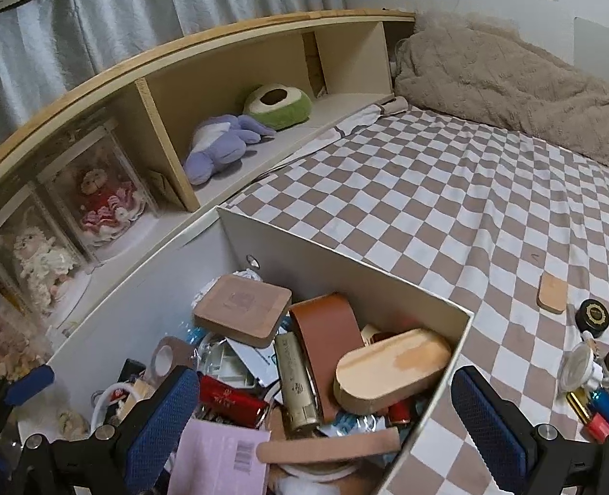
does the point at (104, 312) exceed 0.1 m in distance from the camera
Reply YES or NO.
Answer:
YES
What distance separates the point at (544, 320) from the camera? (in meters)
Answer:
0.255 m
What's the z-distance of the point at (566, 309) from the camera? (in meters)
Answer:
0.254 m
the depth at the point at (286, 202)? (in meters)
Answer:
0.490 m
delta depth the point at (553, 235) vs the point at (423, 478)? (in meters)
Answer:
0.162 m
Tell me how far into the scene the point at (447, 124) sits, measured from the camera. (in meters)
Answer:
0.645 m
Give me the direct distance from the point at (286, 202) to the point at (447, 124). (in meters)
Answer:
0.478 m
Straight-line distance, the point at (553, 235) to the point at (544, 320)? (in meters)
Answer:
0.166 m
